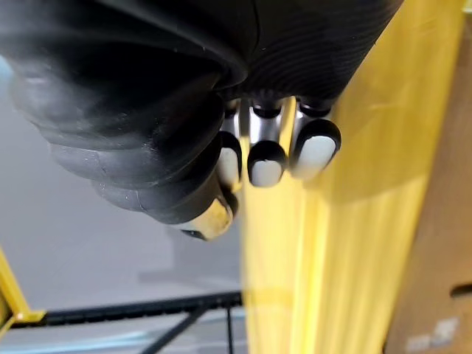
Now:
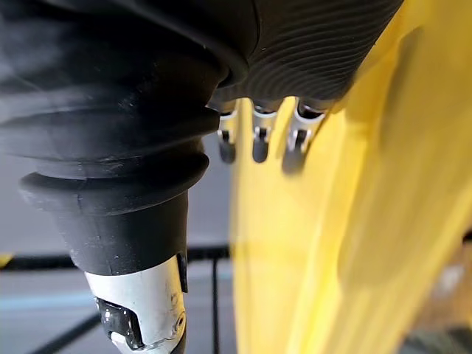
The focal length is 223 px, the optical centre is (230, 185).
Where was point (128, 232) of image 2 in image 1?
on the gripper
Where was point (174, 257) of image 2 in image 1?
on the gripper
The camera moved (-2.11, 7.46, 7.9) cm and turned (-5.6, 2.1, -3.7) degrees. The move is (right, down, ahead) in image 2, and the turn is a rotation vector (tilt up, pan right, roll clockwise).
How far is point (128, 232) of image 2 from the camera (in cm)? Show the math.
In image 1: it moves with the camera, so can't triangulate
Depth by eye ≈ 6.8 cm
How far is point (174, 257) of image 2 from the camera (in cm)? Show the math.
In image 1: it moves with the camera, so can't triangulate
Depth by eye ≈ 8.5 cm
